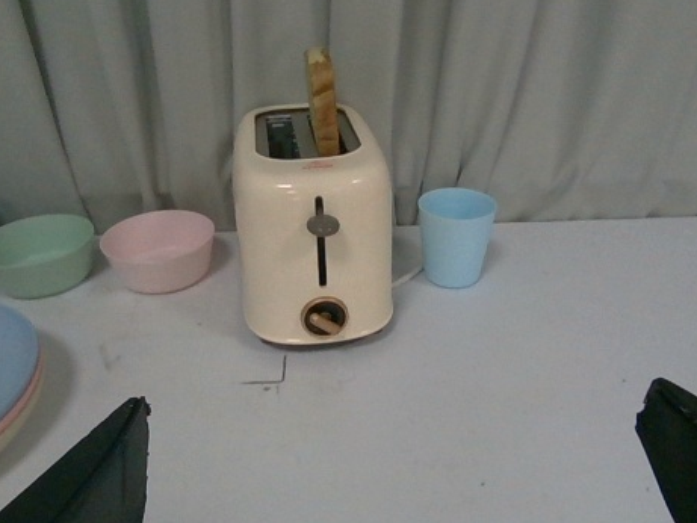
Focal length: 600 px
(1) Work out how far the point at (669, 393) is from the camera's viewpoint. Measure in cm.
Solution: 9.5 cm.
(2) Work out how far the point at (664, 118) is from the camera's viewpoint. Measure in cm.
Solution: 67.1 cm.
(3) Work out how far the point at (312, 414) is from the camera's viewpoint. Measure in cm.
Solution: 45.8 cm.
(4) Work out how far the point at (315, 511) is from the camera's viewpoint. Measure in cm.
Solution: 38.5 cm.
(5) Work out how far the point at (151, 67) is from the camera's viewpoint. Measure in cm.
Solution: 60.2 cm.
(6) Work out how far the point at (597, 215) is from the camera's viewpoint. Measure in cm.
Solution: 74.6 cm.
